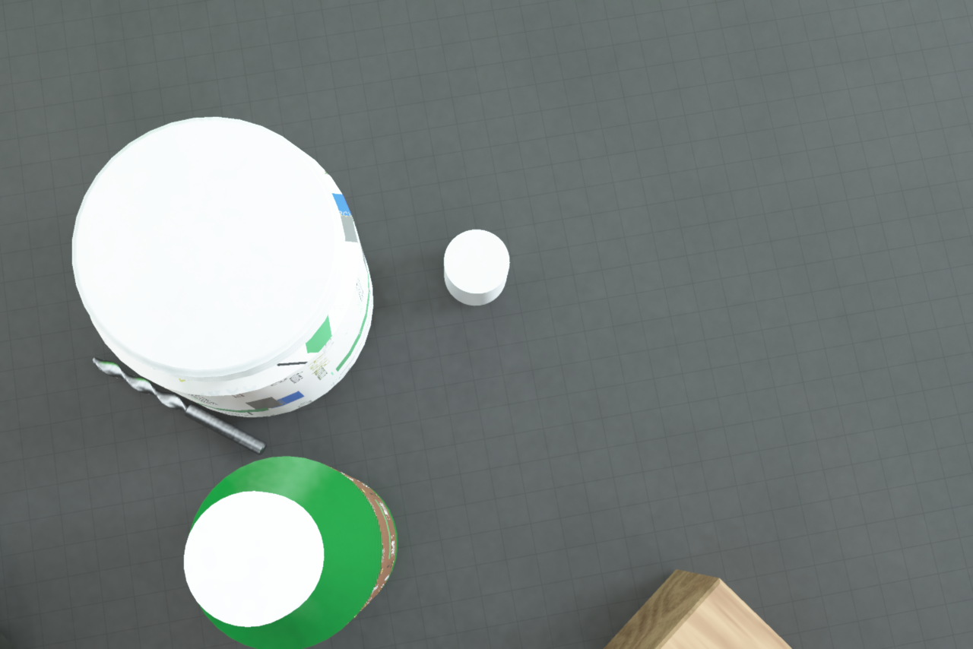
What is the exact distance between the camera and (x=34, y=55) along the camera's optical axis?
443mm

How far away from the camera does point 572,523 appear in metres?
0.418

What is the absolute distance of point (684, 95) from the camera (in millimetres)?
449

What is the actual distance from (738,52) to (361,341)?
195 millimetres

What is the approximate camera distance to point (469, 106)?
17.53 inches

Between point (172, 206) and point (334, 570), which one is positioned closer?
point (334, 570)

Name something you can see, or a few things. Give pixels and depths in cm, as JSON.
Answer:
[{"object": "jar", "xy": [223, 267], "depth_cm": 33.2}, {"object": "cap", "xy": [476, 267], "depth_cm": 40.9}]

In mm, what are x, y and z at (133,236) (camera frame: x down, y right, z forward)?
(-26, -106, 333)

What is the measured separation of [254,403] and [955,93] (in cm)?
30.6

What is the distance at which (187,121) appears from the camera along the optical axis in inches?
13.41

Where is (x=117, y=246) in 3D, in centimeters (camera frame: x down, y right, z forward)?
(-2.3, -11.0, 33.2)

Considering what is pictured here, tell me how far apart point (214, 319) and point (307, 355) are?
0.106 feet

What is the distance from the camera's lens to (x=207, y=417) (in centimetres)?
41.5

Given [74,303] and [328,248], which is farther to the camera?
[74,303]

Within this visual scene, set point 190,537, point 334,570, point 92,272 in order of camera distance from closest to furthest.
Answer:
point 190,537
point 334,570
point 92,272

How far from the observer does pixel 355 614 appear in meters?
0.298

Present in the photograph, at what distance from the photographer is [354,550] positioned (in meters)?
0.288

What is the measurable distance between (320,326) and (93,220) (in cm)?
7.5
